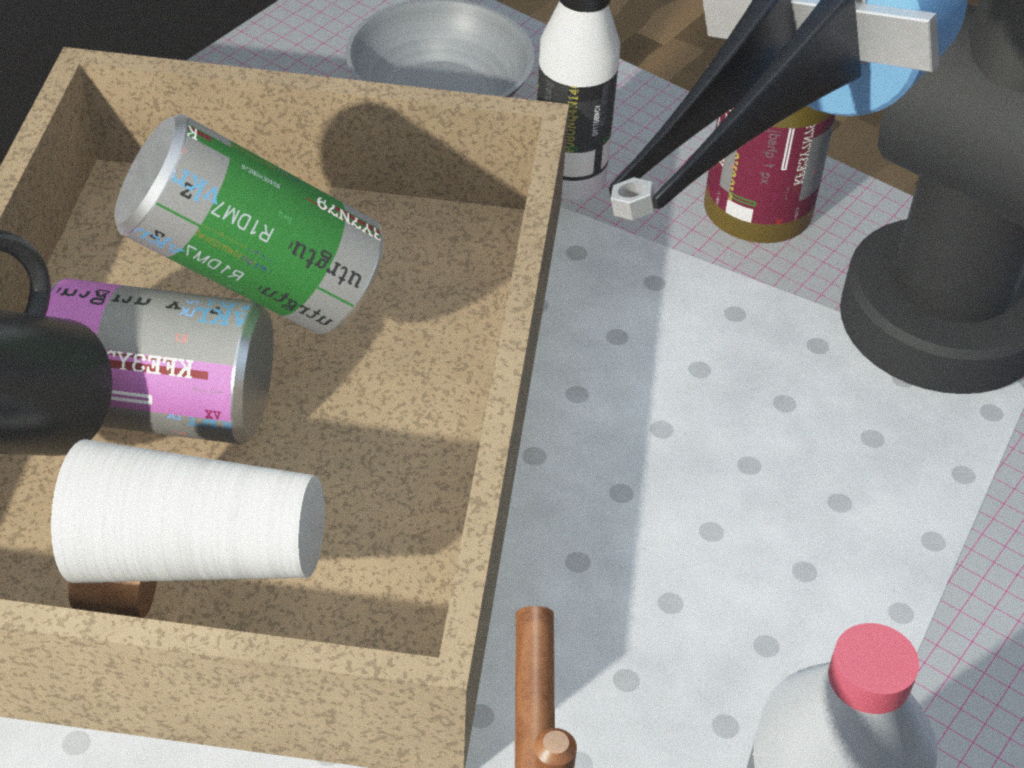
> How far into the scene is the nut near [632, 198], counting from the camera in centimeters?
53
> Which would the camera see as farther away: the point at [121, 153] or the cup near [181, 518]?
point at [121, 153]
> More than 30 centimeters between the camera and the point at [161, 504]? True or false?
True.
> Need depth of the point at [323, 262] from the camera. Answer in centimeters.
83
